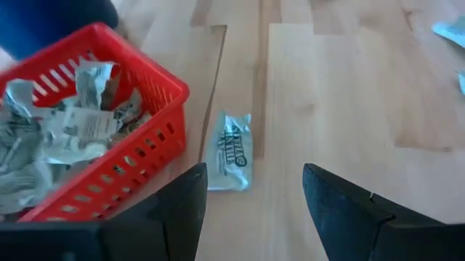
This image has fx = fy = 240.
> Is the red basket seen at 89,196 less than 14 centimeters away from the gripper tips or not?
Yep
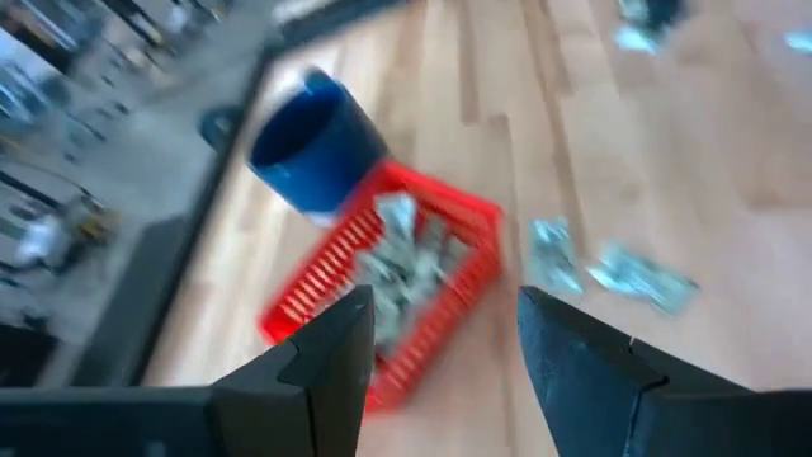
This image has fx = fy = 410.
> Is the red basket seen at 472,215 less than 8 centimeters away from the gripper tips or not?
Nope
